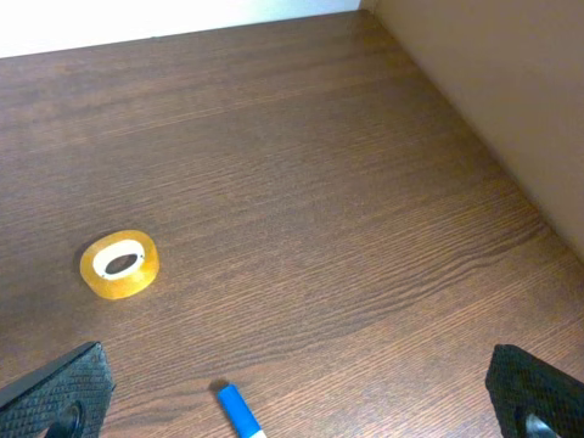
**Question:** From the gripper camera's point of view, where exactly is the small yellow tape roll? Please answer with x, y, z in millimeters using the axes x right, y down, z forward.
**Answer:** (-146, 54, 311)

